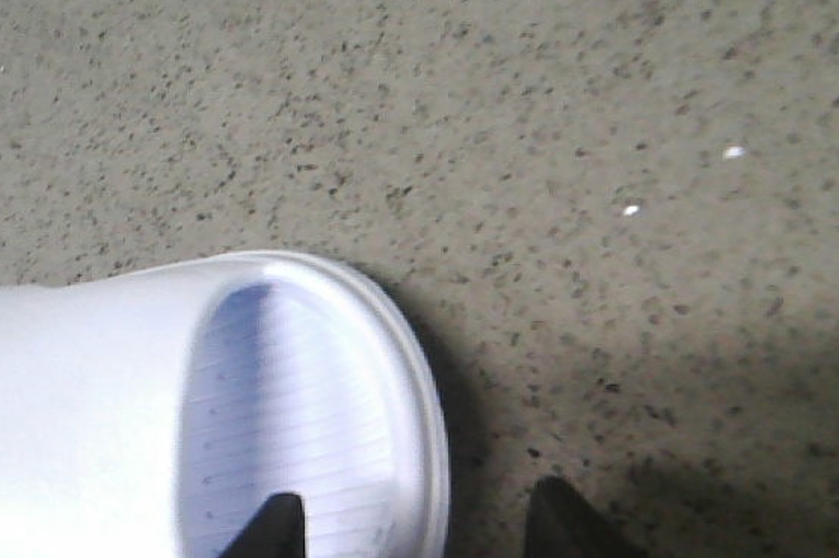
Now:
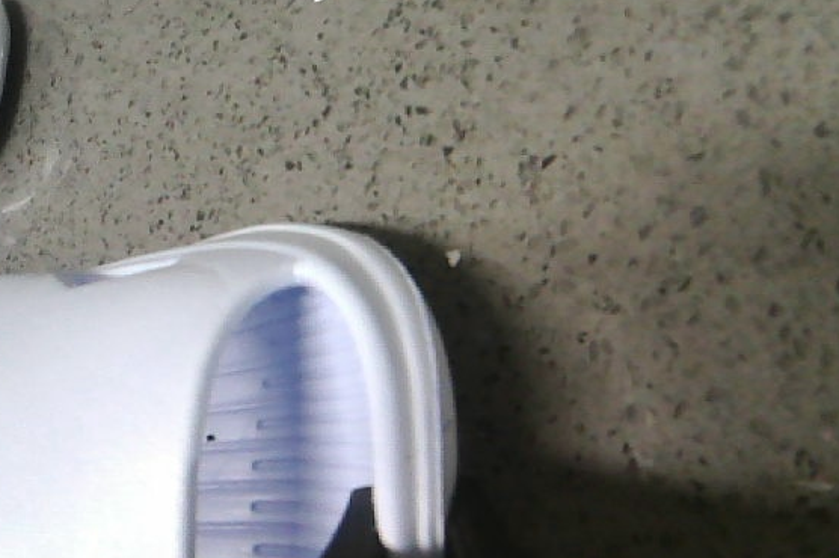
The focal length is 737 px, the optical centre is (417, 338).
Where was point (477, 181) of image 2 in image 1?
[356, 210]
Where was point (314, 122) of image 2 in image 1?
[221, 184]
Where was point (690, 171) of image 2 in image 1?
[502, 186]
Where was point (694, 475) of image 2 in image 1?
[525, 378]
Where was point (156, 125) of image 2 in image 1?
[74, 201]
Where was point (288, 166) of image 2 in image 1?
[200, 217]
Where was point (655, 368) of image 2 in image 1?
[493, 313]
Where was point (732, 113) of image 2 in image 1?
[524, 149]
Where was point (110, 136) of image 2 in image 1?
[28, 214]
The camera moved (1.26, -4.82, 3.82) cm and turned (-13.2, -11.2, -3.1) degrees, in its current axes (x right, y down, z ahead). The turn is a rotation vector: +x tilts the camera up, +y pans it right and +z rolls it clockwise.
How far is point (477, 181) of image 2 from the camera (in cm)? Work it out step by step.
Same point in image 1: (356, 210)
Lens distortion: small
With the camera's turn undone = (356, 210) rotated by (13.2, 11.2, 3.1) degrees = (514, 24)
Disparity in y = 24 - 181 = -157 px
Pixels from centre = 24 - 338 = -314 px
Depth = (focal length · move down - pixels from centre · move ahead) / disparity = (737 · (-4.82) - (-314) · 3.82) / (-157) = (-3552.34 - (-1199.48)) / (-157) = -2352.86 / (-157) = 15.0 cm
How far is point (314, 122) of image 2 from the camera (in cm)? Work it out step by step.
Same point in image 1: (221, 184)
Lens distortion: small
With the camera's turn undone = (221, 184) rotated by (13.2, 11.2, 3.1) degrees = (374, -5)
Disparity in y = -5 - 122 = -127 px
Pixels from centre = -5 - 338 = -343 px
Depth = (focal length · move down - pixels from centre · move ahead) / disparity = (737 · (-4.82) - (-343) · 3.82) / (-127) = (-3552.34 - (-1310.26)) / (-127) = -2242.08 / (-127) = 17.7 cm
